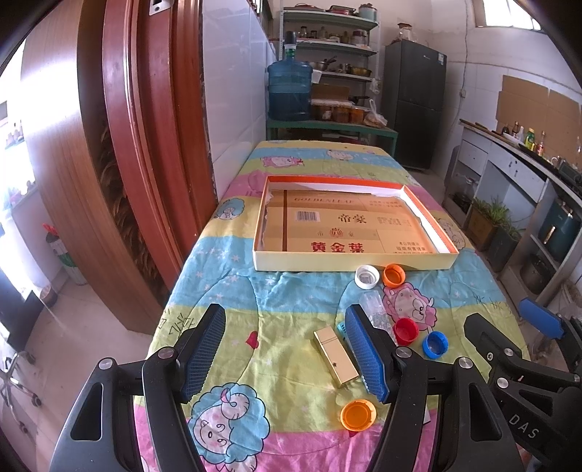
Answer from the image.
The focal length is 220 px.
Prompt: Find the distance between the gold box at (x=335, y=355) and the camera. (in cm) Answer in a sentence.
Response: Relative to the camera, the gold box at (x=335, y=355) sits at a depth of 19 centimeters.

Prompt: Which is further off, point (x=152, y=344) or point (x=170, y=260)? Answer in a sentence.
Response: Comparing point (x=152, y=344) with point (x=170, y=260), the object at greater depth is point (x=170, y=260).

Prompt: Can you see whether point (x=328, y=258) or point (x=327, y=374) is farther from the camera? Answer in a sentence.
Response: Checking point (x=328, y=258) against point (x=327, y=374), the farther from the camera turns out to be point (x=328, y=258).

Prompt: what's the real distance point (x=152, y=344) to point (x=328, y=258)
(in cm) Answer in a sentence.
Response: The 3D distance between point (x=152, y=344) and point (x=328, y=258) comes to 23 centimeters.

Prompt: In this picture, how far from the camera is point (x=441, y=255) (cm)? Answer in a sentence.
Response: From the lens, point (x=441, y=255) is about 27 centimeters away.

